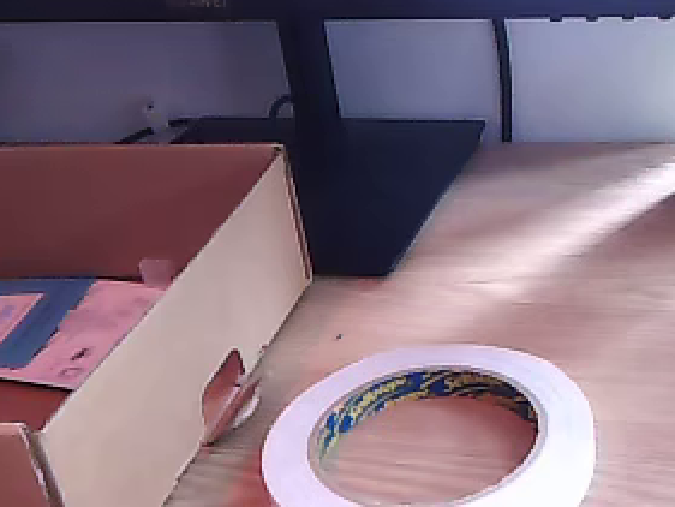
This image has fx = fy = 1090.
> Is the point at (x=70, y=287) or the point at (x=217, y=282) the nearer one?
the point at (x=217, y=282)
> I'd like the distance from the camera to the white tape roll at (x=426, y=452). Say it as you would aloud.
four hundred seven millimetres
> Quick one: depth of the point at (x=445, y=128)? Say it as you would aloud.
six hundred eighty-five millimetres
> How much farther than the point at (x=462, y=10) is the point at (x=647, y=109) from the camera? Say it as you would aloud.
one hundred fifty millimetres
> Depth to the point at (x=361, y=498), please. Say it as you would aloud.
three hundred eighty-eight millimetres
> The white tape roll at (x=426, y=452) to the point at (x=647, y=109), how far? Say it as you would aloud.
three hundred nineteen millimetres
